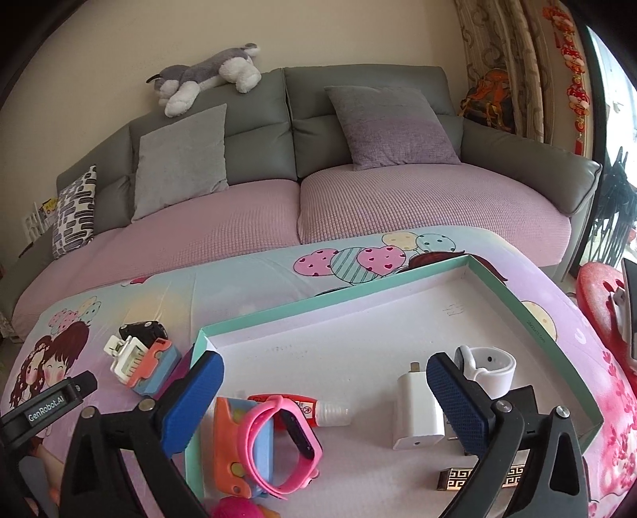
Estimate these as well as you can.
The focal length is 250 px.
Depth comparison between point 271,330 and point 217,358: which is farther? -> Point 271,330.
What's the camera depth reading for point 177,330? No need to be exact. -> 0.25 m.
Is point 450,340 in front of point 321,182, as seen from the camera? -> Yes.
